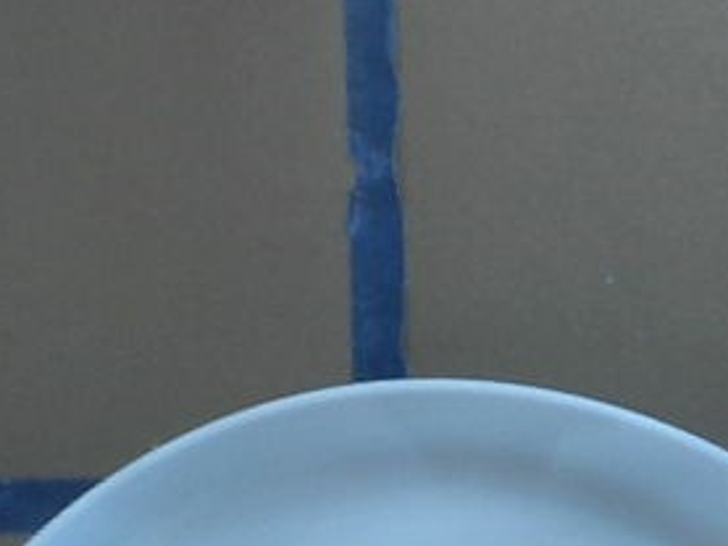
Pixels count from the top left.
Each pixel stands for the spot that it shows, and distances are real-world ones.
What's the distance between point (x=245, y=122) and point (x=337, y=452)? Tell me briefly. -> Approximately 0.067 m.
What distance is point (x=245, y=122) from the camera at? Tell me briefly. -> 0.227 m.
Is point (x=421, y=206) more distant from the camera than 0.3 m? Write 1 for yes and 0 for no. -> 0
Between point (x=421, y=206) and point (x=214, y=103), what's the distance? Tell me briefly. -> 0.044 m or so.
